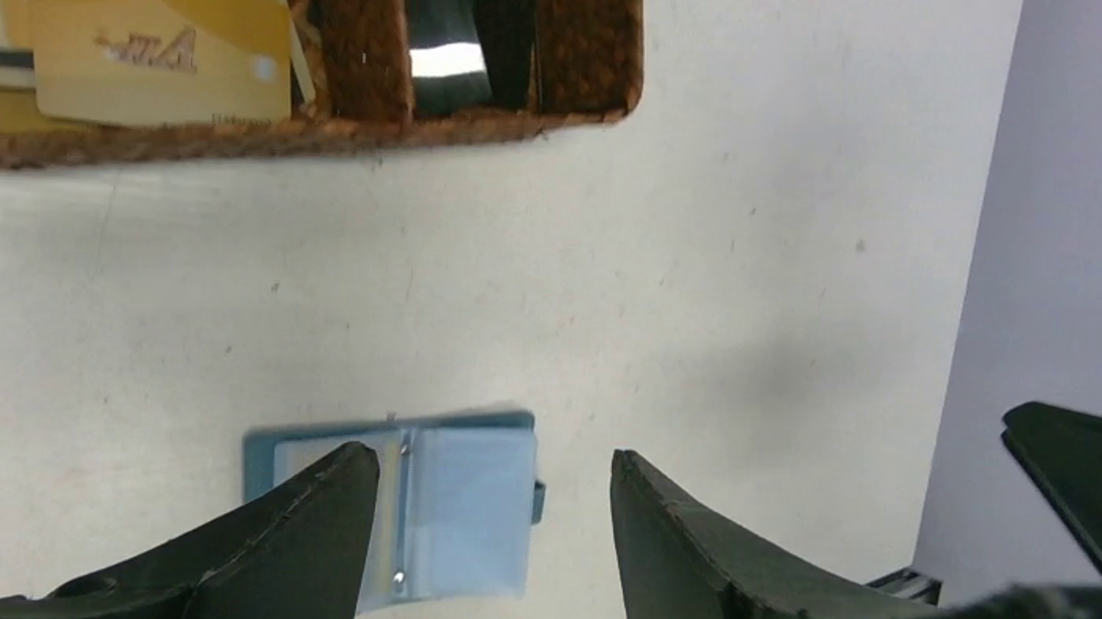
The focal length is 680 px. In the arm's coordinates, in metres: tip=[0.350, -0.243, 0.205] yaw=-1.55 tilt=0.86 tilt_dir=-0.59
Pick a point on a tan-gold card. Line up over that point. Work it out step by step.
Tan-gold card: at (142, 62)
Spot straight below the gripper: (269, 344)
Offset right in the image: about -0.043 m
Offset up in the image: about 0.111 m
Image right, in the arm's axes = (cos(yaw), sin(yaw)) = (cos(-1.55), sin(-1.55)) = (0.021, -1.000)
Image up, in the arm's axes = (-sin(yaw), cos(yaw)) = (1.000, 0.021)
Move = offset right * image right + offset up * image up = -0.043 * (0.021, -1.000) + 0.111 * (1.000, 0.021) = (0.110, 0.045) m
Target = tip + move = (0.350, -0.243) + (0.110, 0.045) = (0.460, -0.198) m
Distance to move = sqrt(0.110^2 + 0.045^2) = 0.119 m
Already lined up (within 0.02 m)? 0.119 >= 0.02, so no
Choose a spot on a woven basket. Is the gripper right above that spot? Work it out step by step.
Woven basket: at (607, 43)
Spot straight below the gripper: (269, 344)
Offset right in the image: about 0.135 m
Offset up in the image: about 0.132 m
Image right, in the arm's axes = (cos(yaw), sin(yaw)) = (cos(-1.55), sin(-1.55)) = (0.021, -1.000)
Image up, in the arm's axes = (-sin(yaw), cos(yaw)) = (1.000, 0.021)
Move = offset right * image right + offset up * image up = 0.135 * (0.021, -1.000) + 0.132 * (1.000, 0.021) = (0.135, -0.132) m
Target = tip + move = (0.350, -0.243) + (0.135, -0.132) = (0.485, -0.375) m
Distance to move = sqrt(0.135^2 + (-0.132)^2) = 0.189 m
Lined up (within 0.02 m)? 0.189 >= 0.02, so no
